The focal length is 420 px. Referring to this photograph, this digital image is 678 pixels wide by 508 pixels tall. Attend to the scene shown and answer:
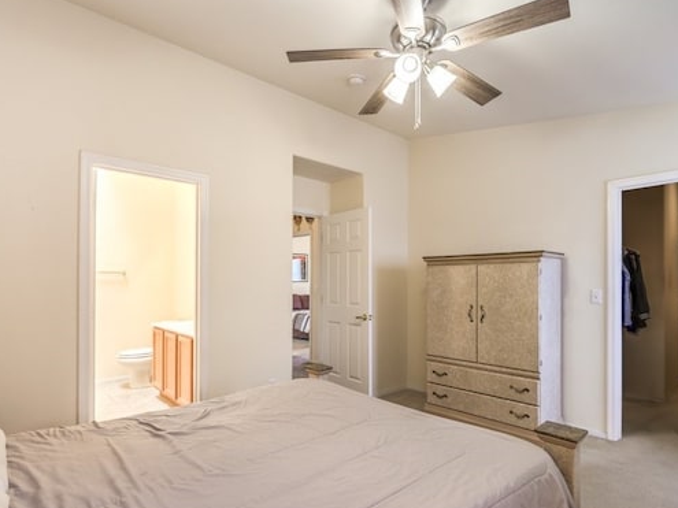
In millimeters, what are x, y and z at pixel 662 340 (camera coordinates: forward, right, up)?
(4352, 3302, -881)

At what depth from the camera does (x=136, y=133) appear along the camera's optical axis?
2617 millimetres

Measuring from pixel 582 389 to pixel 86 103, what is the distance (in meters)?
4.22

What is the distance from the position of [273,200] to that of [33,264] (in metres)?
1.67

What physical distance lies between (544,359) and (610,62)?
2142mm

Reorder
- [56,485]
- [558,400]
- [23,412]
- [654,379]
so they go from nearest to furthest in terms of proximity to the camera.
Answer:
[56,485] < [23,412] < [558,400] < [654,379]

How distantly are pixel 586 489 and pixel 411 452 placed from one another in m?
1.83

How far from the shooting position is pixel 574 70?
2872 millimetres

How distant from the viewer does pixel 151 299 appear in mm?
5111

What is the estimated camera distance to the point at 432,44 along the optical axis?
2235mm

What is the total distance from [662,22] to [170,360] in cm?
432

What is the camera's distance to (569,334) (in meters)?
3.66

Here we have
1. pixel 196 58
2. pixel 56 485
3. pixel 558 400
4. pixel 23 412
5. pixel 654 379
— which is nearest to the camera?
pixel 56 485

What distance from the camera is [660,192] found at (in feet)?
14.5

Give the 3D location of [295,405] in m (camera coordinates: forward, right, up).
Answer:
(2.01, -0.21, -0.72)

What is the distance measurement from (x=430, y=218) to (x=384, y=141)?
96 cm

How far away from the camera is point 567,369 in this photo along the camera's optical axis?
12.0 ft

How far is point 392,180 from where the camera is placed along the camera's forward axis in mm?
4571

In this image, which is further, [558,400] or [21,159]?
[558,400]

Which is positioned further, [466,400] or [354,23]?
[466,400]

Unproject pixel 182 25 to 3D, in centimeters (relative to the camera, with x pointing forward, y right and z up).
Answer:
(253, -95, 139)

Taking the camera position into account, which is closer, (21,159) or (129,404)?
(21,159)

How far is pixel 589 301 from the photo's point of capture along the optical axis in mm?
3580
